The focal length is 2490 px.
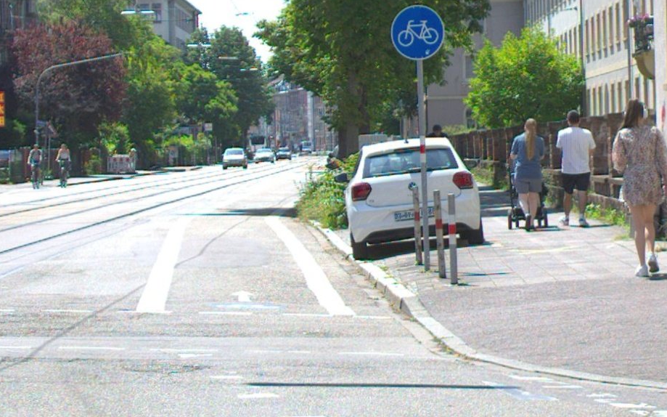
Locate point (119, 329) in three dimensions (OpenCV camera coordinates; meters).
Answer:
(-1.73, 0.97, 20.13)

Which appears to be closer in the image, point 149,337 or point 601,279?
point 149,337

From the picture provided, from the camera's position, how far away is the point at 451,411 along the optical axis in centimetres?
1383

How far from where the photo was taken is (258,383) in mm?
15762

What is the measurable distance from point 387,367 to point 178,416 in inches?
144

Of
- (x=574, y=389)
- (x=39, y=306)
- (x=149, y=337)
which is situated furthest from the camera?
(x=39, y=306)

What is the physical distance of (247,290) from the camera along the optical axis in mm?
25509

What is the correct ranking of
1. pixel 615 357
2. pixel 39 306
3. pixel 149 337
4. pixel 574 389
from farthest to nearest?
pixel 39 306
pixel 149 337
pixel 615 357
pixel 574 389

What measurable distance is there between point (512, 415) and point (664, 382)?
276 centimetres

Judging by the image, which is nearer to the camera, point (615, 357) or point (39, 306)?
point (615, 357)

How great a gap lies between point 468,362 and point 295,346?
1700 mm

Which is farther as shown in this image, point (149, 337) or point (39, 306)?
point (39, 306)

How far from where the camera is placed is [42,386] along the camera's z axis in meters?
15.5

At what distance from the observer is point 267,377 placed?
16.2 meters

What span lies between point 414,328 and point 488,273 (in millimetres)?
5046

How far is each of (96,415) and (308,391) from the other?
6.57 feet

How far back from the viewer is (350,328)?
2081cm

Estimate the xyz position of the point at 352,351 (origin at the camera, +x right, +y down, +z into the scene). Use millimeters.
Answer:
(141, 1056, 18419)

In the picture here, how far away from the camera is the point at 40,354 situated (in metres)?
17.9

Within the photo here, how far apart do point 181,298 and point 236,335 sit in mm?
4369

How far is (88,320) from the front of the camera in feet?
68.4

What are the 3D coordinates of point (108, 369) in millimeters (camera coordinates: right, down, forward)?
(-1498, 1065, 16640)

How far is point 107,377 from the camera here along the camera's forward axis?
53.1 feet
